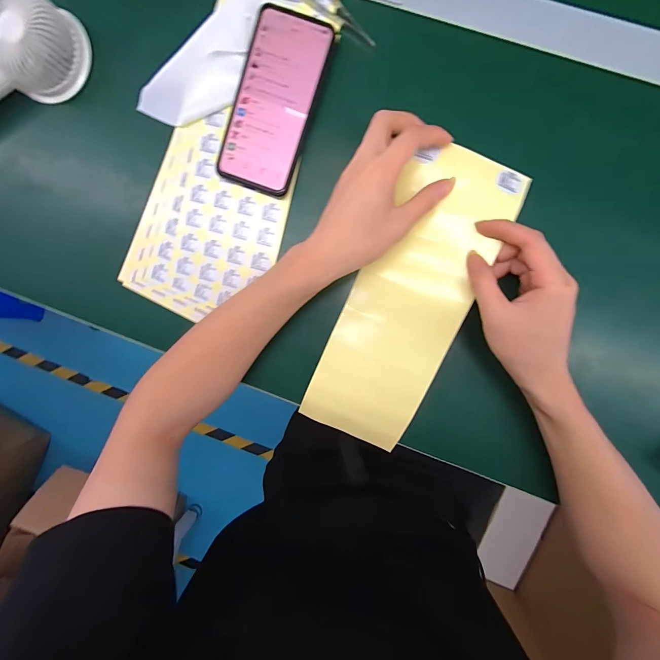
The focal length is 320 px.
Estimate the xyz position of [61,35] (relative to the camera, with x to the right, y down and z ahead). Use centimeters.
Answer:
(-26.6, -29.2, 31.6)

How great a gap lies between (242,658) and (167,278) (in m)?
0.43

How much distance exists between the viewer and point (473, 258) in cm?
28.1

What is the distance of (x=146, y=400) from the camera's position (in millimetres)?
308

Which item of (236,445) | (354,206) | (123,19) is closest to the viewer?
(354,206)

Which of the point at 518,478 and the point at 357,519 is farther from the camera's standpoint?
the point at 357,519

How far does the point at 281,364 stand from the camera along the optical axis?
0.34 meters

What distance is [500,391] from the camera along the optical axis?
33.5 centimetres

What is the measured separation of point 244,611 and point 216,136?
0.53m

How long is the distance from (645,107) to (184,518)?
159.9cm

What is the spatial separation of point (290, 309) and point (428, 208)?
152 millimetres

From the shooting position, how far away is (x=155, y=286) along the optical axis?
1.155ft

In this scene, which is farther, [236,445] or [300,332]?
[236,445]

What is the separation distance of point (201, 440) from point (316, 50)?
1284 millimetres

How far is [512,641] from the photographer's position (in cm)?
33.8

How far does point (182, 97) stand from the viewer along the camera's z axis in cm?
32.9

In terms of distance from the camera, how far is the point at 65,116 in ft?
1.23

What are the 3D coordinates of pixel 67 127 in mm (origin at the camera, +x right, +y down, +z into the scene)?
(-307, -236, 374)

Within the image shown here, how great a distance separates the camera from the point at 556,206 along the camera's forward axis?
57.9 centimetres

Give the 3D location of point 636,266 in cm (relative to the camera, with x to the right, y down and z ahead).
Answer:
(44.4, -9.2, 46.3)

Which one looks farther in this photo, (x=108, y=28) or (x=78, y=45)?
(x=108, y=28)

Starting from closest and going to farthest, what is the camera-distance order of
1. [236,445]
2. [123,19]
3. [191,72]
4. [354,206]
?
[354,206]
[191,72]
[123,19]
[236,445]

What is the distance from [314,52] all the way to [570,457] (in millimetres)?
431
